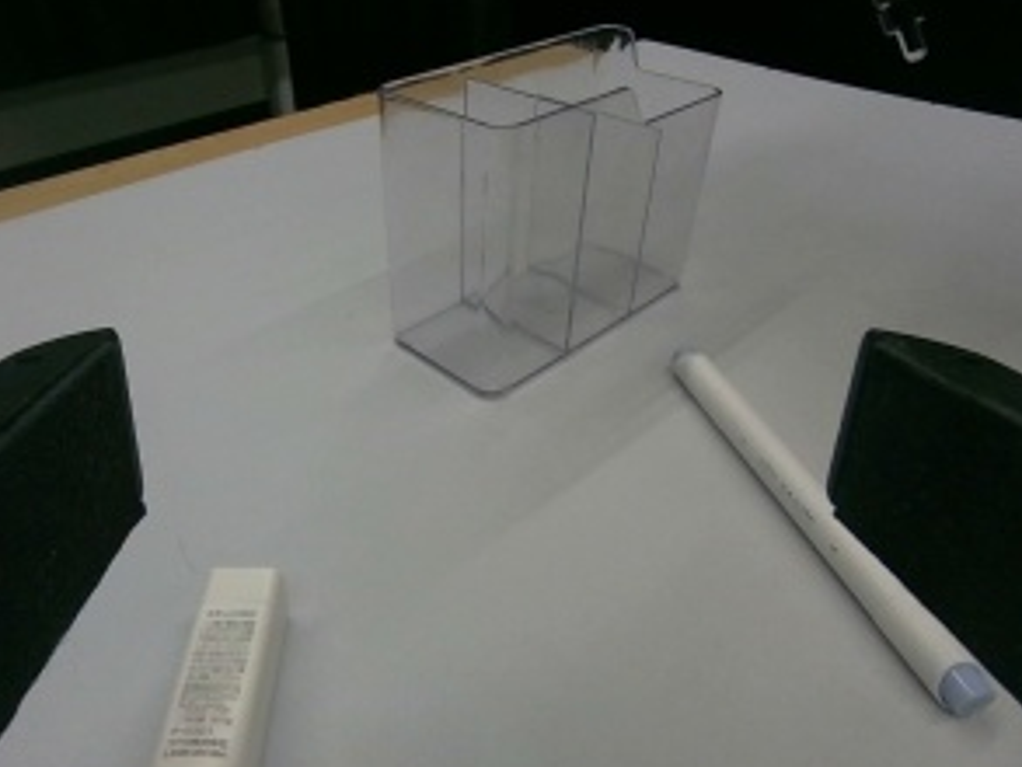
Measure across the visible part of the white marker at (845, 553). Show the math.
True span ≈ 14.3 cm
Opposite edges: (675, 359), (978, 705)
Apparent span = √((978 − 675)² + (705 − 359)²) = 460 px
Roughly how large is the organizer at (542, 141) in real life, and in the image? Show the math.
True span ≈ 12.5 cm
Opposite edges: (546, 44), (565, 353)
Apparent span = √((565 − 546)² + (353 − 44)²) = 310 px
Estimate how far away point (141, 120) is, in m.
1.734
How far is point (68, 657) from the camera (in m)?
0.201
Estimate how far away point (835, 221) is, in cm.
39.5
